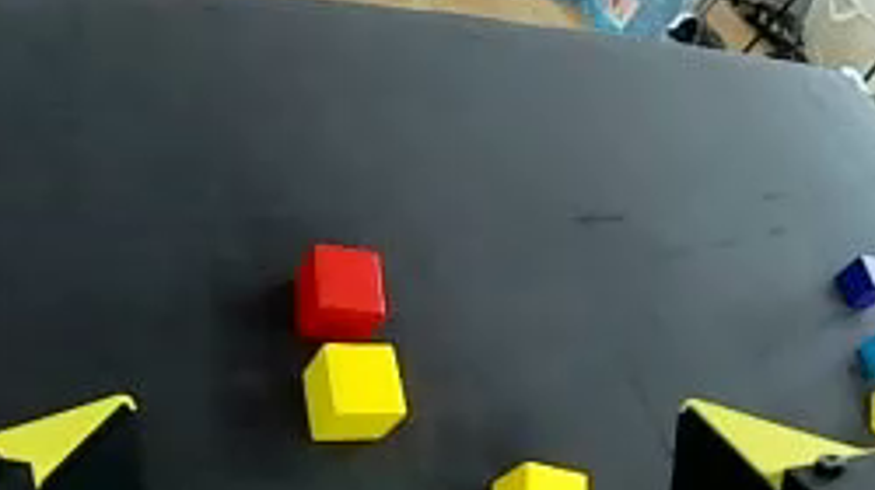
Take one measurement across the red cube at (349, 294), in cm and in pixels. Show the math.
Actual span ≈ 3.8 cm
Endpoints: (295, 294), (386, 294)
Apparent span = 386 - 295 = 91 px
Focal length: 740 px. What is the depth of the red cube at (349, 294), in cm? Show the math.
Distance = focal length · actual span / apparent span = 740 · 3.8 / 91 = 30.9 cm
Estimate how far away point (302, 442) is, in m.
0.27
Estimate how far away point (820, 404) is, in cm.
40.9
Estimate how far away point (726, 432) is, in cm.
9.1
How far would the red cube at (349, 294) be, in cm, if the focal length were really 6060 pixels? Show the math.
Distance = focal length · actual span / apparent span = 6060 · 3.8 / 91 = 253.1 cm
